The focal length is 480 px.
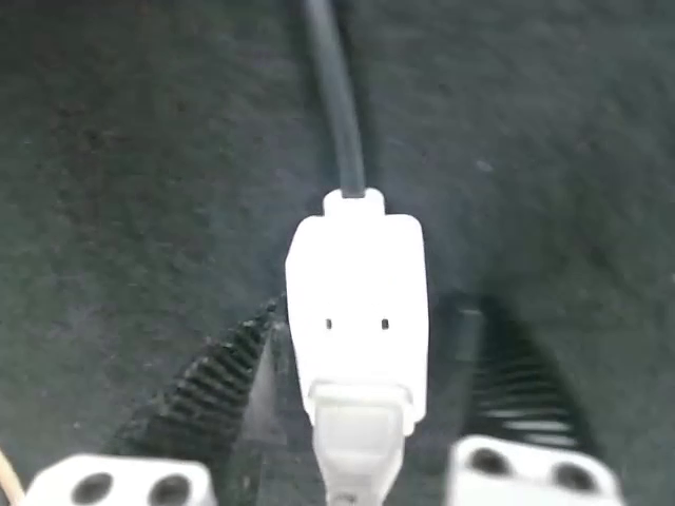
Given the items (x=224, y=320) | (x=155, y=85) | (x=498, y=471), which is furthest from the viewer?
(x=224, y=320)

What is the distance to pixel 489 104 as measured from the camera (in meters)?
0.095

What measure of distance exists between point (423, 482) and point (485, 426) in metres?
0.083

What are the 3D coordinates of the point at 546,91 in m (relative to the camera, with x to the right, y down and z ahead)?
(0.041, -0.030, 0.092)

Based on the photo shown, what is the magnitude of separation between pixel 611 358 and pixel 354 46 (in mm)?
99

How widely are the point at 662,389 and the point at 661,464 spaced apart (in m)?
0.032

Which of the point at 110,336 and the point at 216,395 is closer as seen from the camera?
the point at 216,395

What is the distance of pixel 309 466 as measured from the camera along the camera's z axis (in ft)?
0.507

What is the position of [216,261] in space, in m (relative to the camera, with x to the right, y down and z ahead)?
(-0.029, 0.004, 0.120)

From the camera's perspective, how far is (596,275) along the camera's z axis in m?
0.111

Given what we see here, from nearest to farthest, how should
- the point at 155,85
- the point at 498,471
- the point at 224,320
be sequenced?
the point at 498,471 → the point at 155,85 → the point at 224,320

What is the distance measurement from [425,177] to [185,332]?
77 mm

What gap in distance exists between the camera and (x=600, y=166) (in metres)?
0.098

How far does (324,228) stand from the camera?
100 millimetres

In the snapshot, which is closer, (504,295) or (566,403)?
(566,403)

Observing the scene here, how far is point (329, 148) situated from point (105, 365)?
0.309 feet

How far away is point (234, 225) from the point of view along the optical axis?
0.114 meters

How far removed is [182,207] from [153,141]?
0.016 metres

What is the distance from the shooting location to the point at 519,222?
0.106 m

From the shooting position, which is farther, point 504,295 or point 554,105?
point 504,295

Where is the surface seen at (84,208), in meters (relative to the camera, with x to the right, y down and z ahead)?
(-0.059, -0.009, 0.116)

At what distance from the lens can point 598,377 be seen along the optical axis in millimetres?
125

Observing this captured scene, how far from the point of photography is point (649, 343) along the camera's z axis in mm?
118
